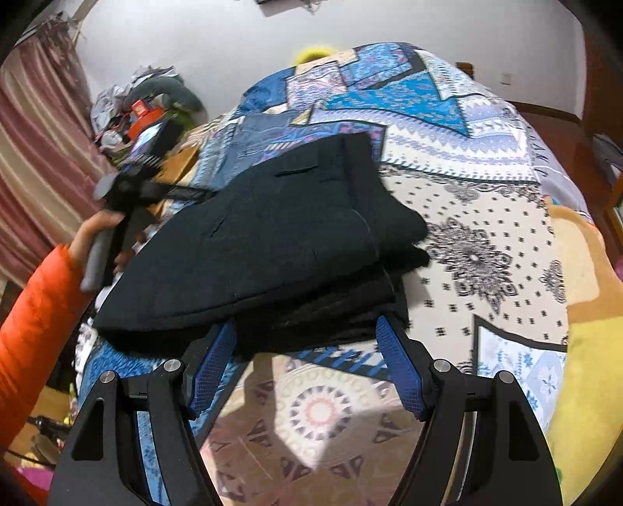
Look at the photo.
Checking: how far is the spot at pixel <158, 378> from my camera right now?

62 millimeters from the camera.

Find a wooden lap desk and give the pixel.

I don't see a wooden lap desk.

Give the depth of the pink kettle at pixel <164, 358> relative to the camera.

There isn't a pink kettle in this view.

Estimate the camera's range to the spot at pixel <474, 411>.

About 57 millimeters.

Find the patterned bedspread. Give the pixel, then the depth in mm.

<487, 187>, 227 millimeters

